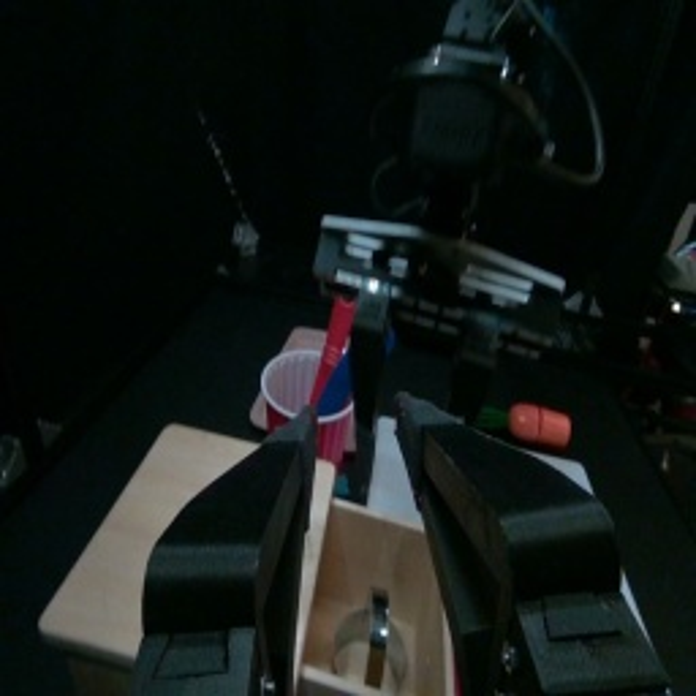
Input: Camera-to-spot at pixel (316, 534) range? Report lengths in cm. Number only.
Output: 28.0
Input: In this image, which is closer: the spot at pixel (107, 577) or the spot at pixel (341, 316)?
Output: spot at pixel (107, 577)
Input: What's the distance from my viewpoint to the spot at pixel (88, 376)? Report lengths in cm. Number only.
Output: 49.4
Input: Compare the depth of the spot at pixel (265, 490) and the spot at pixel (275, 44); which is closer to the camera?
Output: spot at pixel (265, 490)
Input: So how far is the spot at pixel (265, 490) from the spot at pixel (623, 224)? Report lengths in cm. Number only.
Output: 89.3
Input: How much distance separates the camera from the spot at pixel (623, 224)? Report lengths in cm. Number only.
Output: 78.2
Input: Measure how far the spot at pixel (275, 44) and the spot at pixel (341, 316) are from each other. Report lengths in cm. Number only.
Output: 49.6
